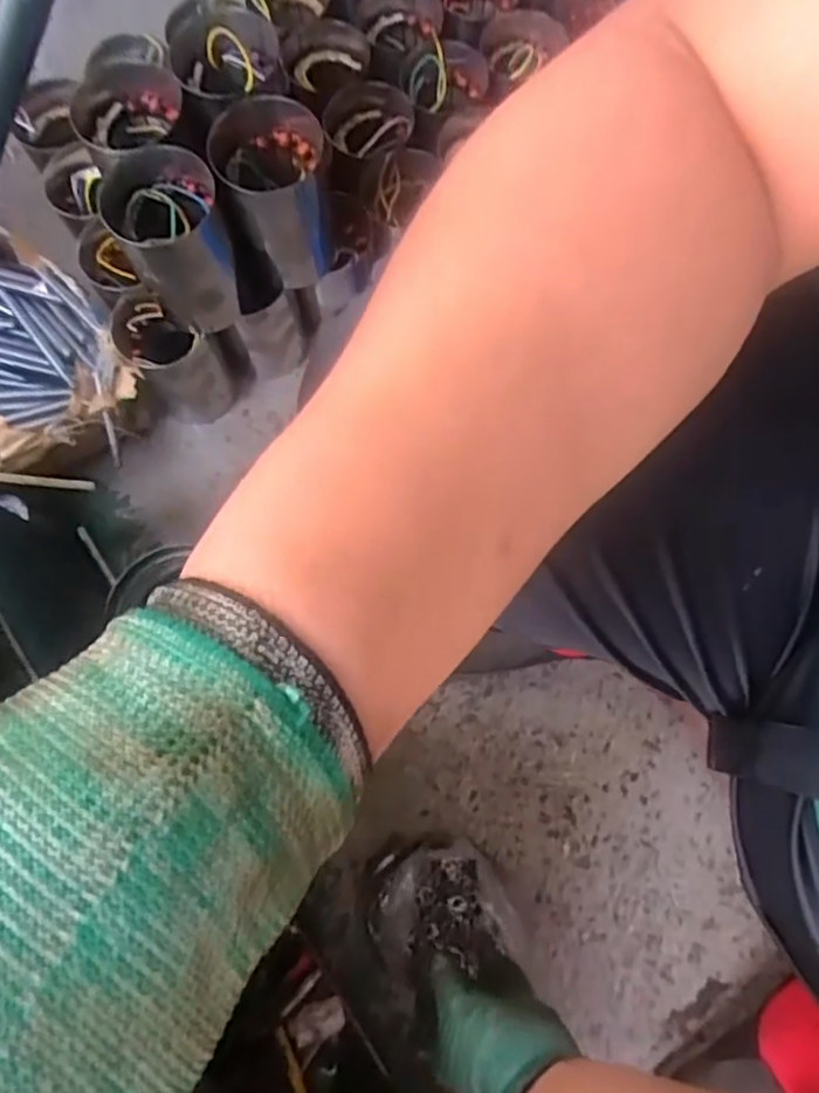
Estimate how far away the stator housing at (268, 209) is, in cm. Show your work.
Edge pixels: (280, 96), (288, 289)
Physical size ≈ 17.1 cm
Size in pixels = √((288 − 280)² + (289 − 96)²) = 193 px
Focal length ≈ 740 px
Depth = focal length × physical size ÷ size in pixels = 740 × 17.1 ÷ 193 = 65.6 cm
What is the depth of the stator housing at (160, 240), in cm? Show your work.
Edge pixels: (153, 145), (206, 334)
Physical size ≈ 17.2 cm
Size in pixels = √((206 − 153)² + (334 − 145)²) = 196 px
Depth = focal length × physical size ÷ size in pixels = 740 × 17.2 ÷ 196 = 64.9 cm
